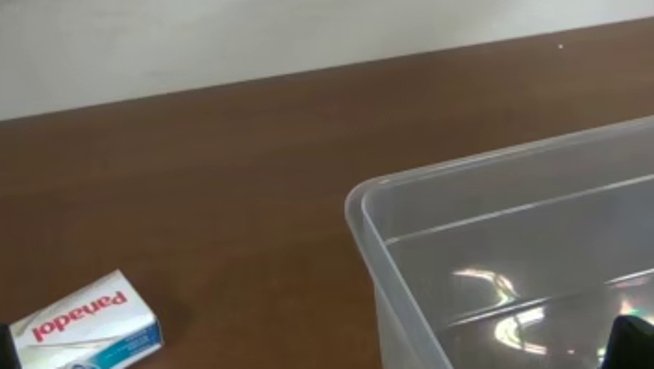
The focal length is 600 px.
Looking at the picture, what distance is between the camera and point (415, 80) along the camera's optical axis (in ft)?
1.911

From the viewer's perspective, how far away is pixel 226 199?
441 mm

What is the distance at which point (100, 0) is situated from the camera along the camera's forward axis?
546mm

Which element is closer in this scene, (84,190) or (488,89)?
(84,190)

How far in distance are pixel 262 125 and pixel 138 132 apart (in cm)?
11.4

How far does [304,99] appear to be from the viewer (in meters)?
0.571

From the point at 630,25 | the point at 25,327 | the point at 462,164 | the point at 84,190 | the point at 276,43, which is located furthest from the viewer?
the point at 630,25

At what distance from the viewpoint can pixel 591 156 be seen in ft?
0.949

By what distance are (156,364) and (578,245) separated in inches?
8.98

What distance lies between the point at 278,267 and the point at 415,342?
190 millimetres

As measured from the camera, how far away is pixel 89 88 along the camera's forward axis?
587mm

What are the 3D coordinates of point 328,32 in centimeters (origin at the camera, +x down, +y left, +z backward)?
(-15.6, -0.2, -60.8)

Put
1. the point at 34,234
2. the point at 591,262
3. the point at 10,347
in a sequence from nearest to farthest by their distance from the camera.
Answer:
the point at 10,347, the point at 591,262, the point at 34,234

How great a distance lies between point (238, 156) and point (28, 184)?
0.558ft

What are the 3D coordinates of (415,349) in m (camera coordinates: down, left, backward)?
(0.051, -0.027, -0.190)

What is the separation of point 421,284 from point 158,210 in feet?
0.722

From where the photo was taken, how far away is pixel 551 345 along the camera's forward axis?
0.309 m

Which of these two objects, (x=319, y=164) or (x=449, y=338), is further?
(x=319, y=164)

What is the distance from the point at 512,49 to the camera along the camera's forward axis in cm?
63.0

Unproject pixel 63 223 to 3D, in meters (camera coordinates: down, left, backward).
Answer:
(0.028, 0.190, -0.433)

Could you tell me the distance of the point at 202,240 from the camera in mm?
403

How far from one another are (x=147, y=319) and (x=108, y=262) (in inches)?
3.84

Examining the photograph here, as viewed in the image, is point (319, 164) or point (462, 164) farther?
point (319, 164)
